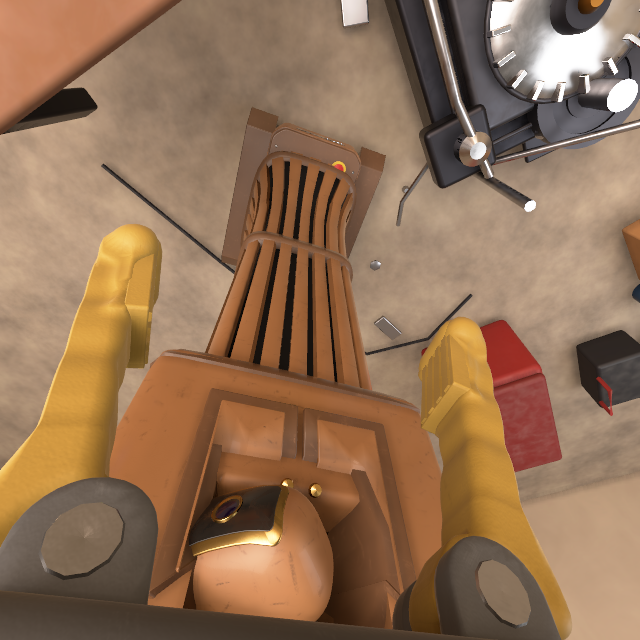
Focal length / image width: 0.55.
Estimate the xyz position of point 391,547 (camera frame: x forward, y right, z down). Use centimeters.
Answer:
(29.6, 5.8, 18.4)

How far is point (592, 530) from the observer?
2333 millimetres

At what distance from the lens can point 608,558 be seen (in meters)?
2.201

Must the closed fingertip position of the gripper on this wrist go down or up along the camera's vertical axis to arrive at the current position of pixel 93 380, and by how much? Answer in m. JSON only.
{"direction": "down", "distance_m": 0.017}

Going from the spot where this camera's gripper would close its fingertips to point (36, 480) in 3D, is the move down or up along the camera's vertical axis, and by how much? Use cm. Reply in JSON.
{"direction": "down", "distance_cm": 2.9}

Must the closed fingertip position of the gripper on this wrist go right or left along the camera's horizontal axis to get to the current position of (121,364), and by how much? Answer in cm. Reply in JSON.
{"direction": "left", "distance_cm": 4.1}

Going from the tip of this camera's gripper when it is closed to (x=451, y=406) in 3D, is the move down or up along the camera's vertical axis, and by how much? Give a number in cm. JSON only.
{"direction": "down", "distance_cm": 3.1}

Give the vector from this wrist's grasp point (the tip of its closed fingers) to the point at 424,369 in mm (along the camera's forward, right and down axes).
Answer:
(4, 46, 24)

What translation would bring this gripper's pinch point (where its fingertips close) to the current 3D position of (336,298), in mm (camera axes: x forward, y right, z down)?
(527, 35, -34)

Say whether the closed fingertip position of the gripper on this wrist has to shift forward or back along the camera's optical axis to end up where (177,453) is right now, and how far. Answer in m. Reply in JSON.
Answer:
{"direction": "forward", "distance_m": 0.173}

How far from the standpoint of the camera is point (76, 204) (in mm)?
1393

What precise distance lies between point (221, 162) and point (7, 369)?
5.152 ft

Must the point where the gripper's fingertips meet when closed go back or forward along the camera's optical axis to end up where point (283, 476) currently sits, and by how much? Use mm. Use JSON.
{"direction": "forward", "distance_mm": 186}

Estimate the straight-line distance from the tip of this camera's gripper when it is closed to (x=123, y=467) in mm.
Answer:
242

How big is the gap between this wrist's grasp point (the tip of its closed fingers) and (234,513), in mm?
191

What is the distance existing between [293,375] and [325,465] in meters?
0.123

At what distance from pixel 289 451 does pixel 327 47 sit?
1254mm

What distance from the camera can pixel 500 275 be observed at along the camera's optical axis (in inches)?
62.86

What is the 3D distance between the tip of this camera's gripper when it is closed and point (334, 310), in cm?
49.6

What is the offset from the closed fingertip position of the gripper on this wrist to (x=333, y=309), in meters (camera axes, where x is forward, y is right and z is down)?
(0.500, 0.029, -0.013)
